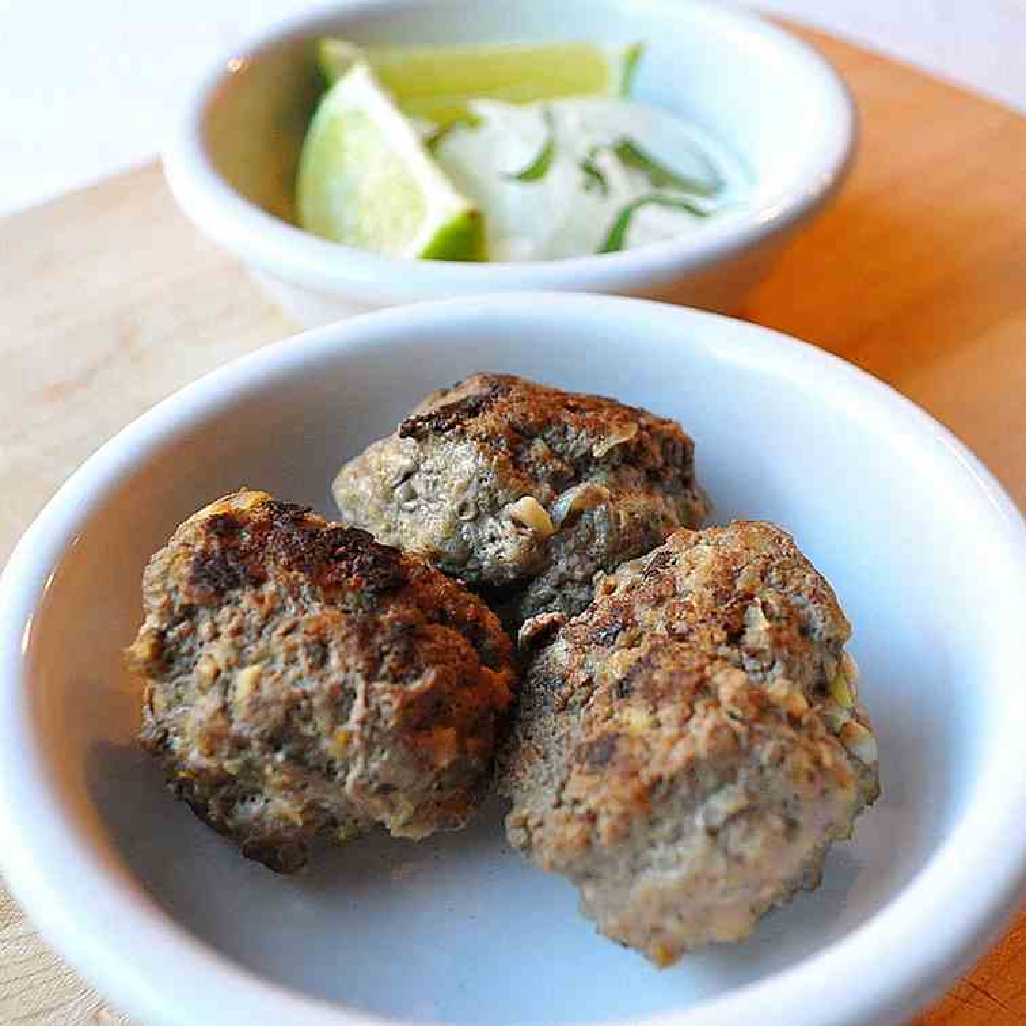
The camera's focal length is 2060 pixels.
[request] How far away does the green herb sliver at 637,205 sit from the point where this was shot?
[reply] roughly 30.9 cm
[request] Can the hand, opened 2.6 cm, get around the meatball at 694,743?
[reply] no
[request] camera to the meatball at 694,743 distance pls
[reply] roughly 20.2 cm
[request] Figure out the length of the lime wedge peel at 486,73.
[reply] roughly 5.1 cm
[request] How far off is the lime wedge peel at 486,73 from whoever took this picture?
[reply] roughly 33.9 cm
